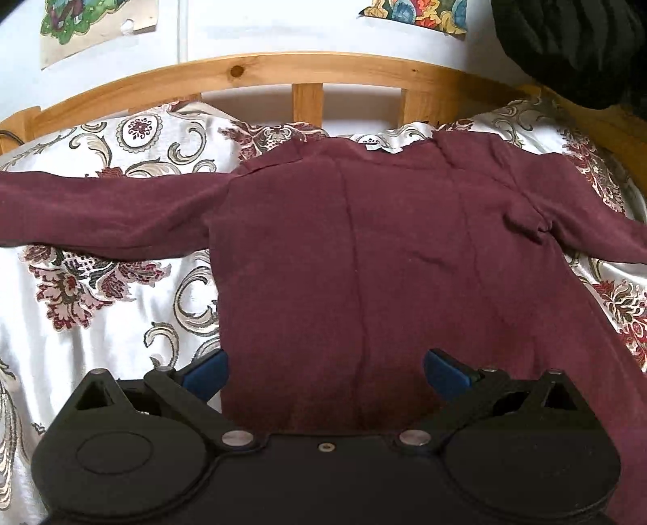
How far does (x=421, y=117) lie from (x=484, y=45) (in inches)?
10.88

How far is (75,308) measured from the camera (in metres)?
0.173

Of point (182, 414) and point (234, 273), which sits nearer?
point (182, 414)

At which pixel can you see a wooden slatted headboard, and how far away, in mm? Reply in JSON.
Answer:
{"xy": [307, 72], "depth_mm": 379}

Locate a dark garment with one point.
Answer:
(574,48)

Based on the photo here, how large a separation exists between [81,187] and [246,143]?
0.229 meters

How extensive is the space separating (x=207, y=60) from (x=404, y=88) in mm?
317

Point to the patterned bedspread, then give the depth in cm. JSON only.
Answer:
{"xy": [101, 315], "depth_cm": 18.3}

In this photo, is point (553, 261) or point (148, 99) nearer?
point (553, 261)

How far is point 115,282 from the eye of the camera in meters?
0.206

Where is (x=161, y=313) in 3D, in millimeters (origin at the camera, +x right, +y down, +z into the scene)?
(-126, 26, 206)

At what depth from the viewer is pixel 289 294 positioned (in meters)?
0.213

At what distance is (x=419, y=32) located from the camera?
1.340ft

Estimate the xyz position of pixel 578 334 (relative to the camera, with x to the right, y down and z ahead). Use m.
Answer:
(0.210, 0.046, 0.184)

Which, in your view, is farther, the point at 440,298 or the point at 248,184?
the point at 248,184

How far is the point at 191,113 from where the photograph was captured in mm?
346

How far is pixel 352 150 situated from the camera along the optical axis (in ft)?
1.157

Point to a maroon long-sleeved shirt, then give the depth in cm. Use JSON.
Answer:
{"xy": [384, 250], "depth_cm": 25.5}

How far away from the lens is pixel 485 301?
0.224 metres

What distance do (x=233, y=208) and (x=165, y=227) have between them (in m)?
0.063

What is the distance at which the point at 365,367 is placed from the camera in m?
0.171
